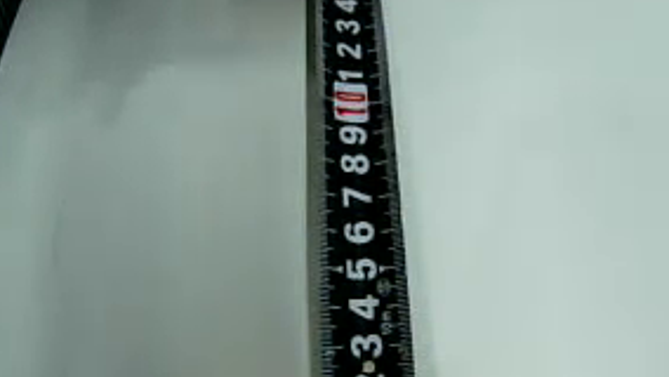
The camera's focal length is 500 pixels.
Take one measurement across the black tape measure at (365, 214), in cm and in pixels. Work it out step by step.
True size ≈ 2.1 cm
Edges: (315, 218), (400, 212)
Size in pixels = √((400 - 315)² + (218 - 212)²) = 85 px
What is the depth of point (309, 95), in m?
0.153
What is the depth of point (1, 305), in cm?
13.6
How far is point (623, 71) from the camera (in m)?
0.159
